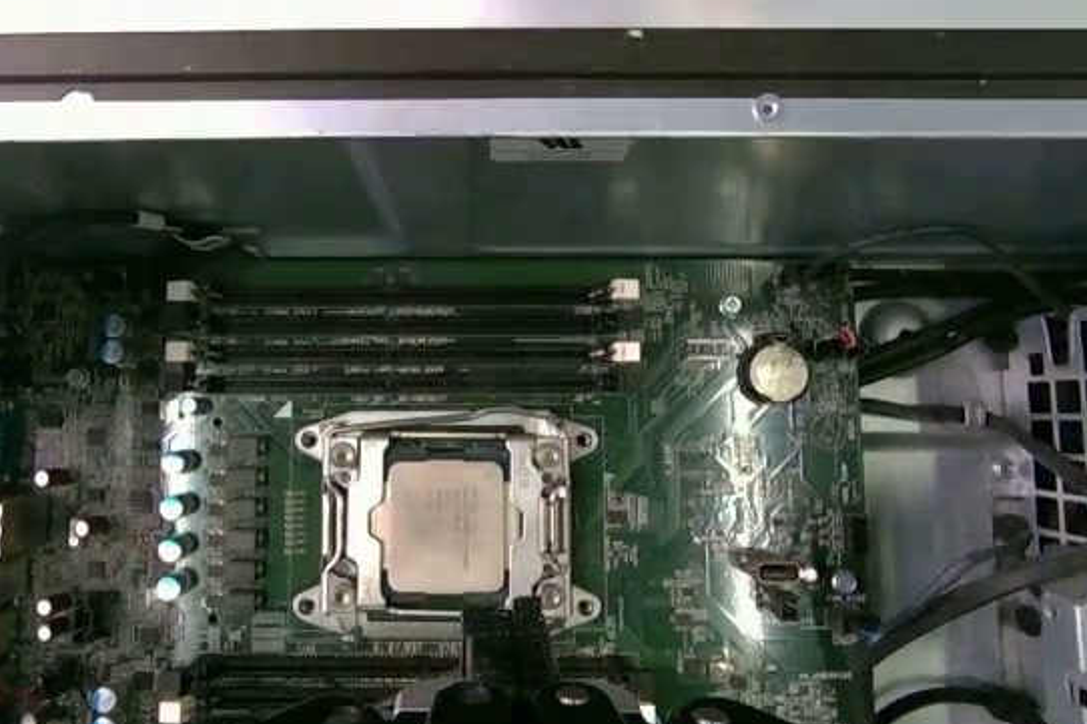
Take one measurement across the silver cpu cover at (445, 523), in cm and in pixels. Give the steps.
Real size ≈ 6.8 cm
Endpoints: (444, 410), (447, 617)
Size in the image = √((447 − 444)² + (617 − 410)²) = 207 px
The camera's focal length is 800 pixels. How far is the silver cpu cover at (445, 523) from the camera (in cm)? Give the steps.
Depth = focal length × real size / size in the image = 800 × 6.8 / 207 = 26.3 cm
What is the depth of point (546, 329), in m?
0.275
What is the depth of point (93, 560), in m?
0.270
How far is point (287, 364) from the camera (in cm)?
27.5
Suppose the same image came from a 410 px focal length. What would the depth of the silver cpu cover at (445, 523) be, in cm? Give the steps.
Depth = focal length × real size / size in the image = 410 × 6.8 / 207 = 13.5 cm
